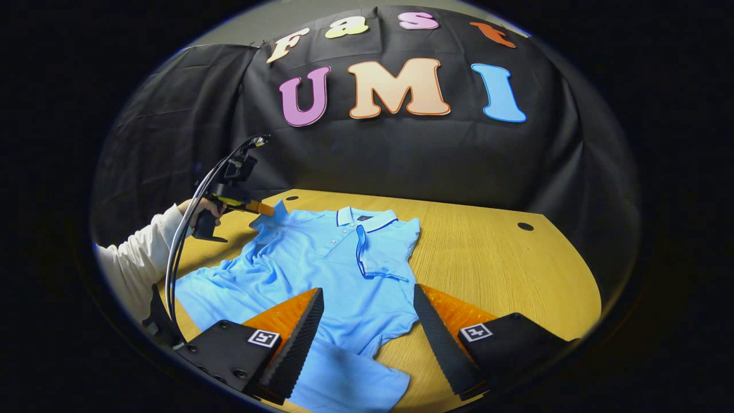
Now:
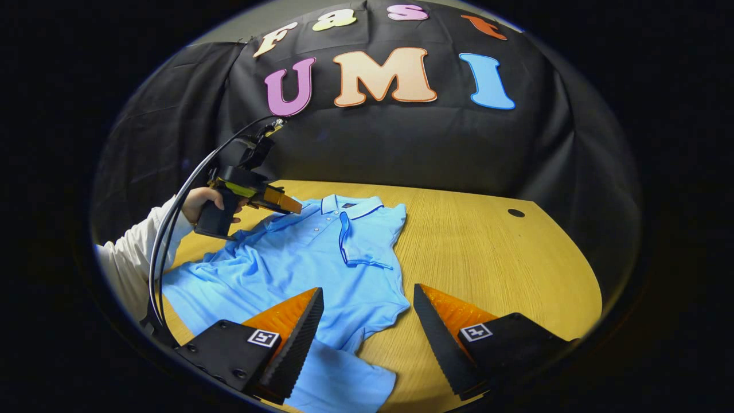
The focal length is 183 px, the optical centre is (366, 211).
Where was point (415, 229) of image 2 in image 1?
[428, 243]
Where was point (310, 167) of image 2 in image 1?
[325, 178]
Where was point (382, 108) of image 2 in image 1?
[397, 120]
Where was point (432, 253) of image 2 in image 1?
[444, 266]
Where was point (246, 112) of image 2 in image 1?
[260, 120]
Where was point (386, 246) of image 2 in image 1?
[402, 259]
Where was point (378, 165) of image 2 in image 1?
[393, 178]
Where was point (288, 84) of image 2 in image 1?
[303, 93]
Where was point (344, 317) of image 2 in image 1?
[362, 325]
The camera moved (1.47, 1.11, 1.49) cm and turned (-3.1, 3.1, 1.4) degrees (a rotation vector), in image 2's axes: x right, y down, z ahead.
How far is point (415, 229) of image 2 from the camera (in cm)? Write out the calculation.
Same point in image 1: (428, 243)
Lens distortion: small
Corrected for the turn = (428, 243) rotated by (3.1, -3.1, -1.4) degrees = (417, 231)
Shift in x = 417 - 415 = 2 px, too small to triangulate
Depth by eye ≈ 37.3 cm
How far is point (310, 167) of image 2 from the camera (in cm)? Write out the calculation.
Same point in image 1: (325, 178)
Lens distortion: too large to triangulate
Depth by eye ≈ 73.1 cm
